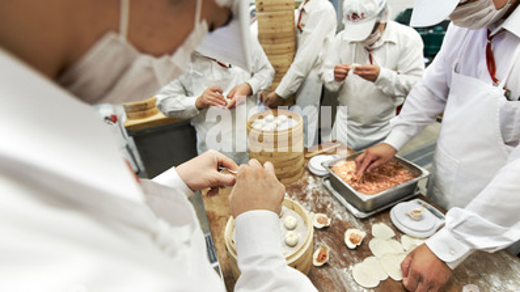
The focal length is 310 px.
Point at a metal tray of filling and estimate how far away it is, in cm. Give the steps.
Position in the image: (380, 197)
Opposite edges: (332, 186), (428, 176)
Apparent size = sqrt((428 - 332)^2 + (186 - 176)^2) = 97 px
True size ≈ 27.3 cm
Distance = focal length * true size / apparent size = 310 * 27.3 / 97 = 87.2 cm
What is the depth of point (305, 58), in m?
1.694
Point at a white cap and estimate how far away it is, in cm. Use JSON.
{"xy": [363, 12], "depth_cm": 128.5}
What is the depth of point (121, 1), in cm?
32.0
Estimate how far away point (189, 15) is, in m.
0.368
